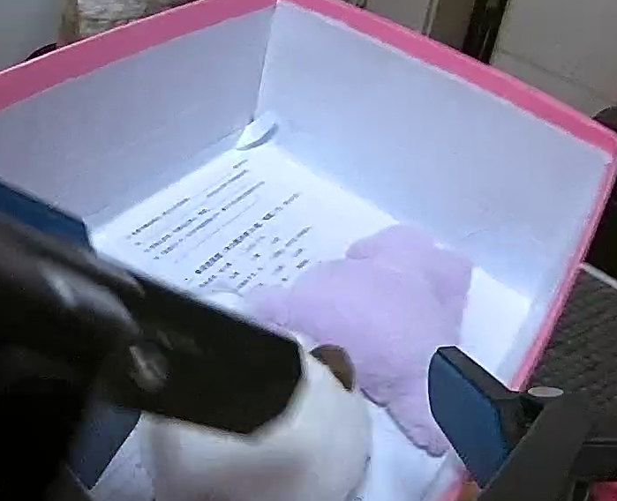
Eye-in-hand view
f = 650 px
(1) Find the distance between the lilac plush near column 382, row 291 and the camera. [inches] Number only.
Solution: 11.2
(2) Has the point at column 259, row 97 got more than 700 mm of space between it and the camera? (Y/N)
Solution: N
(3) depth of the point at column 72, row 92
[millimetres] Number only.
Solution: 254
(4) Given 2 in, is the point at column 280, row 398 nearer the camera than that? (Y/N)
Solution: N
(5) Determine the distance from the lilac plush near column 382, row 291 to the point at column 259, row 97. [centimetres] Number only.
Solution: 16.3
